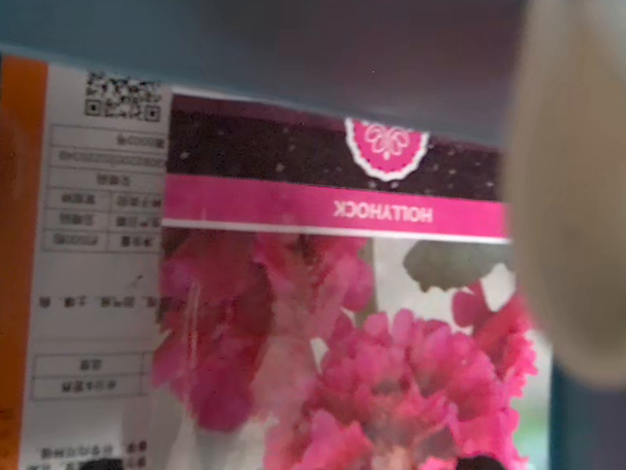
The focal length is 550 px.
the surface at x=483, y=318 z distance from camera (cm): 16.2
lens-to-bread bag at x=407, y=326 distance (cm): Can't see any bread bag.
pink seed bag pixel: x=343, y=414
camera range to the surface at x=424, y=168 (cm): 15.5
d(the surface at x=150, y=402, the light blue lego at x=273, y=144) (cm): Can't see any light blue lego.
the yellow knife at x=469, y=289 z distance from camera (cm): Yellow knife not visible.
